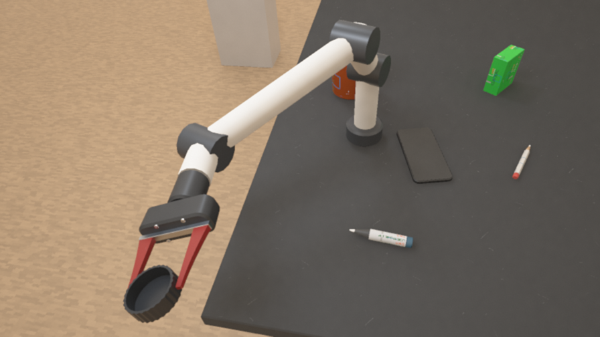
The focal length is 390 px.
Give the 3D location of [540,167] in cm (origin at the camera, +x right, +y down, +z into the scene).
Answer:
(43.4, -0.2, 69.9)

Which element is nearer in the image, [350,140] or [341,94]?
[350,140]

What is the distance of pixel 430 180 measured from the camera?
68.4 cm

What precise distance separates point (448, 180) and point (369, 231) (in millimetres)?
189

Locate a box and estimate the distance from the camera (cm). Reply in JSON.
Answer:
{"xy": [503, 69], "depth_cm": 81.2}

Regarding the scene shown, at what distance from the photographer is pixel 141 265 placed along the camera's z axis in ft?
1.327

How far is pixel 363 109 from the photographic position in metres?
0.718

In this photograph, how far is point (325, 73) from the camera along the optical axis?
0.562 meters

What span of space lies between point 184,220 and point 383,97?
1.965ft

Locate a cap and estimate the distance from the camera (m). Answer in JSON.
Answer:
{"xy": [151, 292], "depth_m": 0.382}

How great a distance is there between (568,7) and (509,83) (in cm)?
49.2

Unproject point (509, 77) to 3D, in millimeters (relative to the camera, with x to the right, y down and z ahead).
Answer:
(464, -202, 855)

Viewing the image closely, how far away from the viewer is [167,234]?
1.403 ft

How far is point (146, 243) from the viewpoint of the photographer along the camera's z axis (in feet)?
1.400

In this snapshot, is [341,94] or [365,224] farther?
[341,94]

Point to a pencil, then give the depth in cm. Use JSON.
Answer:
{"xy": [521, 163], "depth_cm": 69.8}

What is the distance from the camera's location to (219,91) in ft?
6.603

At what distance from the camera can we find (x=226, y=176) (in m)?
1.578

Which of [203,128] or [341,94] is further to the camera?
[341,94]

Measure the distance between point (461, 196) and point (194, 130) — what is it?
0.453 meters

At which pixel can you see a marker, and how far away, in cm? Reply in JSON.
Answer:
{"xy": [386, 237], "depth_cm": 59.7}
